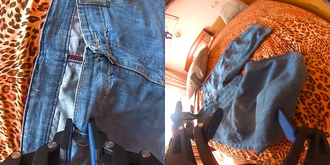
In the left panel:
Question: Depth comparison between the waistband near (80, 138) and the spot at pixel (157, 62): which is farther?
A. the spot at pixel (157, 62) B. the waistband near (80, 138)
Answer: A

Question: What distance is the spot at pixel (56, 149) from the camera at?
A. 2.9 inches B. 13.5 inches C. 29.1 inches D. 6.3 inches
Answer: A

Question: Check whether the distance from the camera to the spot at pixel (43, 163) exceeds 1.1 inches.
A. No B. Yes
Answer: B

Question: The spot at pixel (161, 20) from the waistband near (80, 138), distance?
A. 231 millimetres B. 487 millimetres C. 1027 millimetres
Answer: A

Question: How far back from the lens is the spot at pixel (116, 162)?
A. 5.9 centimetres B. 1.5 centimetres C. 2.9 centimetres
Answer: A

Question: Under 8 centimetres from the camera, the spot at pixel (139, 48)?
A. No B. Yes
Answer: A

